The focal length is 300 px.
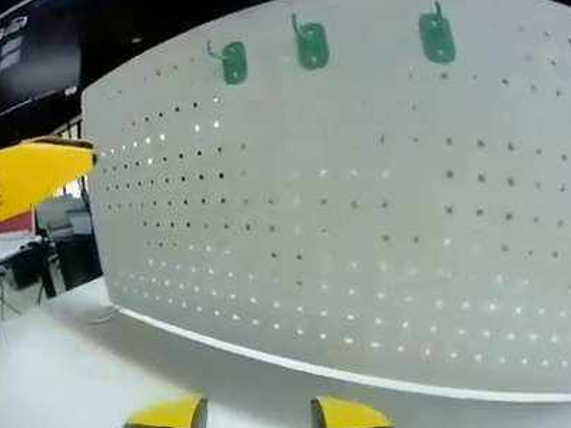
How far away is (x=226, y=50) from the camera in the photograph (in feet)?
0.863

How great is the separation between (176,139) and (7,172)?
0.243 meters

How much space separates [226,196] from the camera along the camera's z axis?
293 millimetres

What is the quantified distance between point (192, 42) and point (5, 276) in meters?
4.453

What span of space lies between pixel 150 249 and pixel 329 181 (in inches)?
9.66

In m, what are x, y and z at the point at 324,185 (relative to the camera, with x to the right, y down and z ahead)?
(0.032, -0.024, 0.252)

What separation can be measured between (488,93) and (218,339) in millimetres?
377

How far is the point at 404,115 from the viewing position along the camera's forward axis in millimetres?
214

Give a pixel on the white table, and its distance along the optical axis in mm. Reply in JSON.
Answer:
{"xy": [50, 407], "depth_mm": 197}

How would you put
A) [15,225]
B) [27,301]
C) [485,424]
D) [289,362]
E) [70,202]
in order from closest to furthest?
[485,424] → [289,362] → [15,225] → [27,301] → [70,202]

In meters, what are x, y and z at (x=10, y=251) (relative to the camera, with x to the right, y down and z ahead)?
(-0.605, 0.057, 0.463)

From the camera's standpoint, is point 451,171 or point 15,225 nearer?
point 451,171

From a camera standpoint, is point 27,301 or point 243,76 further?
point 27,301

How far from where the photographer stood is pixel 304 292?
277 millimetres

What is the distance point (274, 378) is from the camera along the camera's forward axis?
0.919 feet

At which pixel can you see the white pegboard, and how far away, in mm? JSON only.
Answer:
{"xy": [379, 192], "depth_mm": 233}

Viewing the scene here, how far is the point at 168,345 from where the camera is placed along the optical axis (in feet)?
1.113

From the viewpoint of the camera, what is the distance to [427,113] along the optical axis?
0.675 ft

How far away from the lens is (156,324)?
0.391 meters
